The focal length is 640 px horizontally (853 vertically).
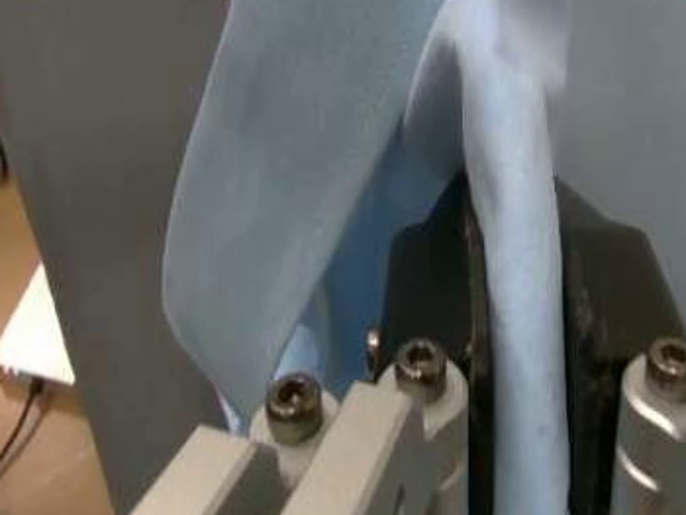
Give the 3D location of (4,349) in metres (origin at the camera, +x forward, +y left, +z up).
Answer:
(1.086, 0.515, -0.105)

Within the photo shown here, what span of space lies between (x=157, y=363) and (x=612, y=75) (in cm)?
57.3

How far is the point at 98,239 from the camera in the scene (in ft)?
2.485

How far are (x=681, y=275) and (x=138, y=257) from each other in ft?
2.046

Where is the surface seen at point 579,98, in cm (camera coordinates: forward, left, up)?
(79.4, -30.8, 15.6)

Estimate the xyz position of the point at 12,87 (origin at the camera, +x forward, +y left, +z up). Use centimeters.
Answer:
(86.3, 40.6, 16.2)

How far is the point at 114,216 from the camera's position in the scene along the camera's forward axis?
0.750 metres

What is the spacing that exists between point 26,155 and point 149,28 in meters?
0.188

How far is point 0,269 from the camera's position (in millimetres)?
1180

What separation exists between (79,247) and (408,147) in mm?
719

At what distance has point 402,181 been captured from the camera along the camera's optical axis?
12.2 centimetres

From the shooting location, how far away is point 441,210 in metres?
0.115

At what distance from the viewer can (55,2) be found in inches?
34.53

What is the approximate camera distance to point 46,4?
87.6cm

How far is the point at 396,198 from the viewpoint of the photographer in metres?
0.125

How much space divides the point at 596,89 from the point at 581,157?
0.260 ft

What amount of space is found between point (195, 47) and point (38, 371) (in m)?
0.481

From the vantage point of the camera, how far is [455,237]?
0.361ft
